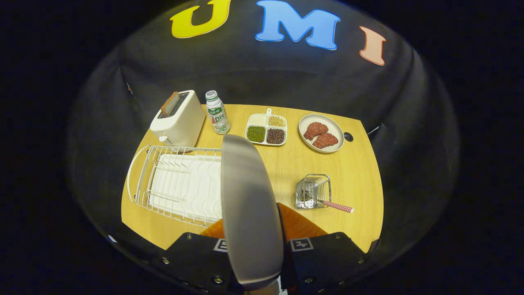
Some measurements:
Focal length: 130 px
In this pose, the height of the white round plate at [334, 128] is 0.025m.
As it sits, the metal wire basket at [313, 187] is 0.081m tall.
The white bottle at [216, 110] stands 0.196m high.
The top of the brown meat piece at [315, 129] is 0.023m above the table.
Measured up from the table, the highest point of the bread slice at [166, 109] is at 0.192m.
